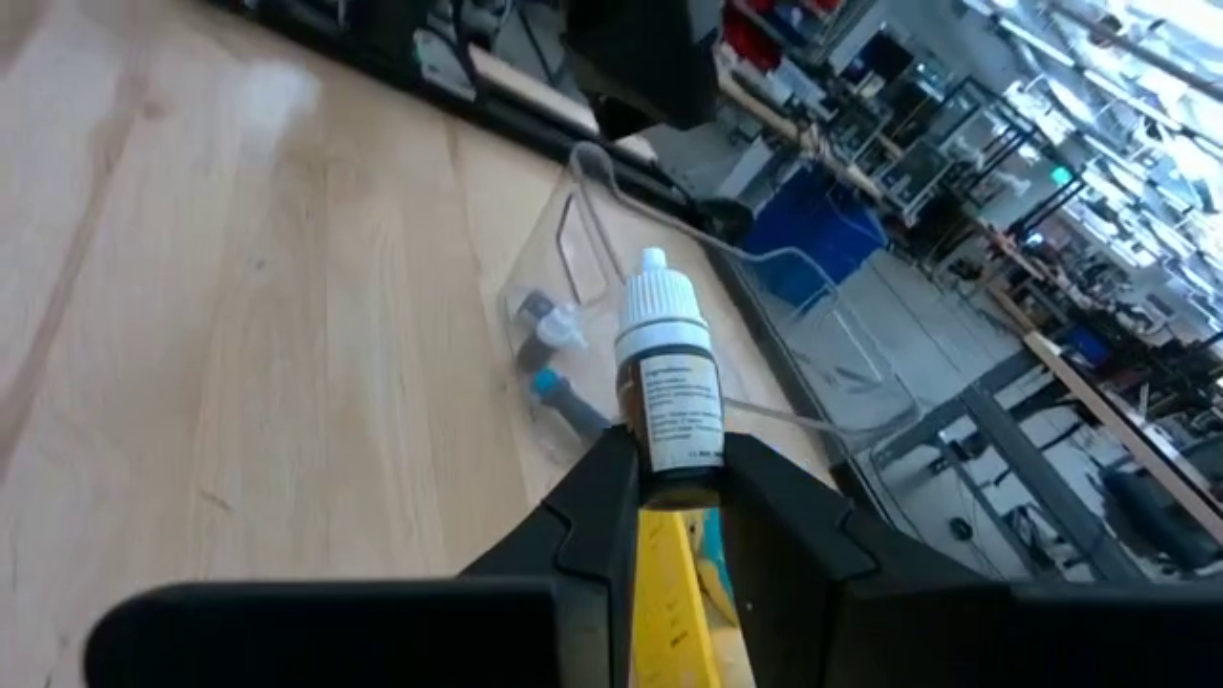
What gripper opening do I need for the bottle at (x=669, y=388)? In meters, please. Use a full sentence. The width across the bottle at (x=669, y=388) works out to 0.016 meters.
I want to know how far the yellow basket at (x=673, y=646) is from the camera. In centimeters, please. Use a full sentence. The distance from the camera to the yellow basket at (x=673, y=646) is 24.9 centimeters.
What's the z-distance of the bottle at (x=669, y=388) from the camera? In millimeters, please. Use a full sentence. The z-distance from the camera to the bottle at (x=669, y=388) is 97 millimeters.
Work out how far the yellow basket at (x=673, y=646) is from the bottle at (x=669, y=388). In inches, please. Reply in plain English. Straight-line distance, the yellow basket at (x=673, y=646) to the bottle at (x=669, y=388): 7.5 inches.
